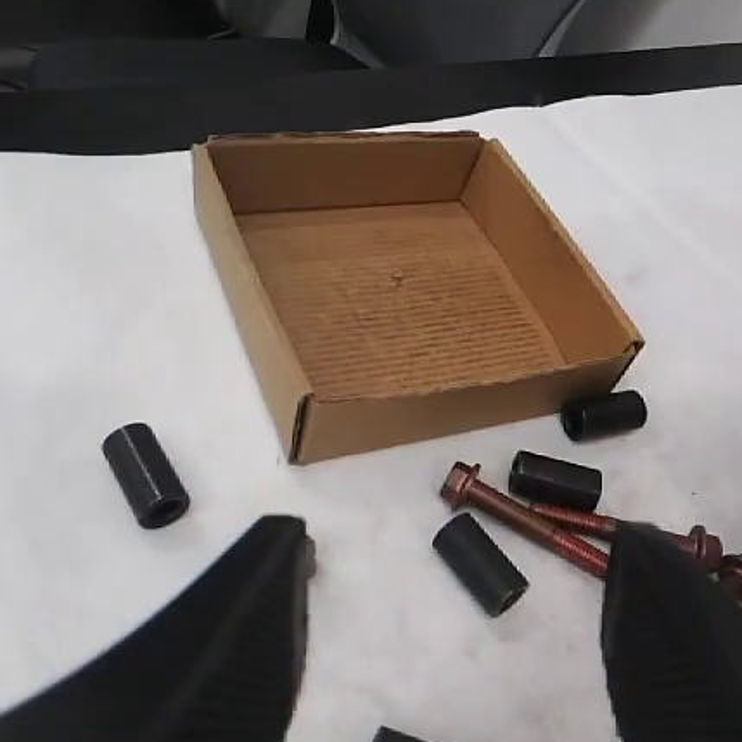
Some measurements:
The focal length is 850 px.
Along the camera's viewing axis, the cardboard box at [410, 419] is 0.327 m out.
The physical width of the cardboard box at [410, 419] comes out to 0.159 m.
